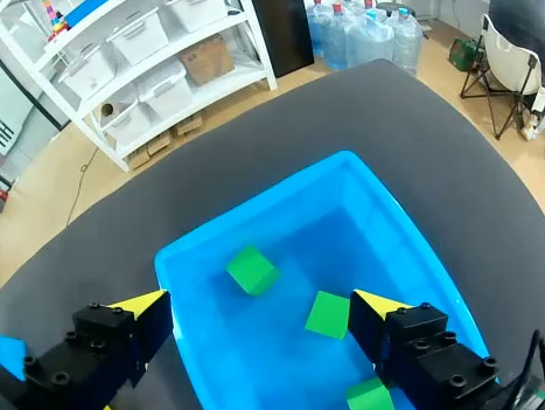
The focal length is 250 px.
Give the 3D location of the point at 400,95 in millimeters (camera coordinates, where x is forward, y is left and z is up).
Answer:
(282, -176, 152)

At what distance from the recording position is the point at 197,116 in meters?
1.429

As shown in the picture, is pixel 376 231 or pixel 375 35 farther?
pixel 375 35

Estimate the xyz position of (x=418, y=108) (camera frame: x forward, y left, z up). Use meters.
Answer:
(0.265, -0.191, 0.128)

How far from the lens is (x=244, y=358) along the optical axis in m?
0.178

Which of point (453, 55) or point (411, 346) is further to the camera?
point (453, 55)

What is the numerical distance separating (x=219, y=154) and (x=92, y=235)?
22.9 centimetres

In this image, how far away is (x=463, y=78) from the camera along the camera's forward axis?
119.0cm

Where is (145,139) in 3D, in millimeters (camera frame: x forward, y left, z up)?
(1301, 758, 394)

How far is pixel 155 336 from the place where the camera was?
89mm

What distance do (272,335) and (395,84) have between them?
35.1cm

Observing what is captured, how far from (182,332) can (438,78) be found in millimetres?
1856

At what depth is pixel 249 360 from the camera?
0.578 feet

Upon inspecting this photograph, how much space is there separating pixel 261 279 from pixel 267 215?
0.165ft

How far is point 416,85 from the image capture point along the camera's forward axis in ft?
0.935

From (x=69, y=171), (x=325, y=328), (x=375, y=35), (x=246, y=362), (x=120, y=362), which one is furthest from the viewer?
(x=69, y=171)

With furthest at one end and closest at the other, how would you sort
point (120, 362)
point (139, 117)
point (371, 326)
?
point (139, 117) → point (371, 326) → point (120, 362)

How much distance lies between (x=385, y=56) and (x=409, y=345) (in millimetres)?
1438

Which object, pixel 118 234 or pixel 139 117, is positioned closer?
pixel 118 234

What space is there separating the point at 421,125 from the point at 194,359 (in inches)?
12.93

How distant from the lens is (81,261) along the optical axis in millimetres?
281

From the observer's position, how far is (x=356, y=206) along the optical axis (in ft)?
0.635

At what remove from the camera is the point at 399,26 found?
0.939 metres
